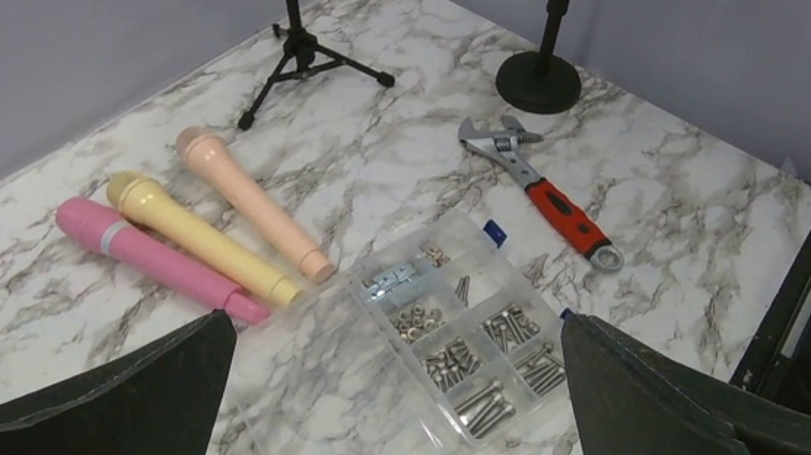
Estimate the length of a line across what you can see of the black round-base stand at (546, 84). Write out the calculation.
Physical size ≈ 10.6 cm
Edges: (498, 74), (579, 92)
Size in the image = √((579 - 498)² + (92 - 74)²) = 83 px
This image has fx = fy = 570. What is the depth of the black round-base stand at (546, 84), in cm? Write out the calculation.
Distance = focal length × physical size / size in the image = 570 × 10.6 / 83 = 72.8 cm
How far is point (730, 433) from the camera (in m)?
0.07
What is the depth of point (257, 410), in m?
0.49
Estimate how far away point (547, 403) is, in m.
0.50
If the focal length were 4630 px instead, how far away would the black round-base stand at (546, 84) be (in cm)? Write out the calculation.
Distance = focal length × physical size / size in the image = 4630 × 10.6 / 83 = 591.3 cm
